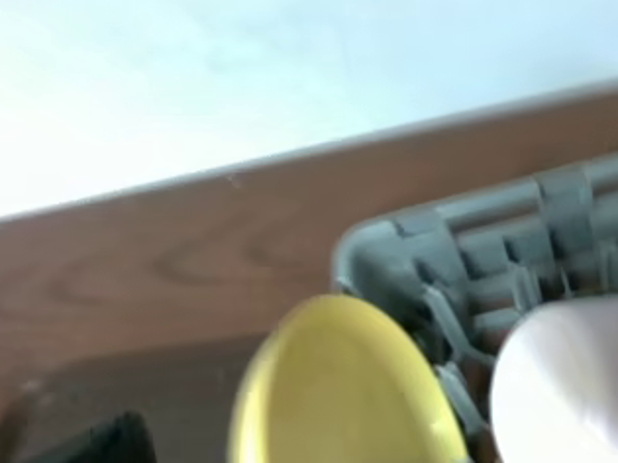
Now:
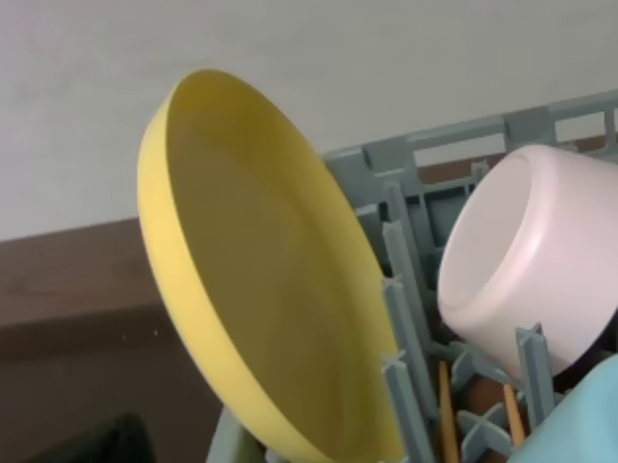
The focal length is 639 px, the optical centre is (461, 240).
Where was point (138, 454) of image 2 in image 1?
on the gripper
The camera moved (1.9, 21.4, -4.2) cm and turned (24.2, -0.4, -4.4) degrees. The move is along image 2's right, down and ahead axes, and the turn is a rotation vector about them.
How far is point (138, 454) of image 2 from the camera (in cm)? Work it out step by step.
In image 1: it moves with the camera, so can't triangulate
Estimated depth: about 9.1 cm
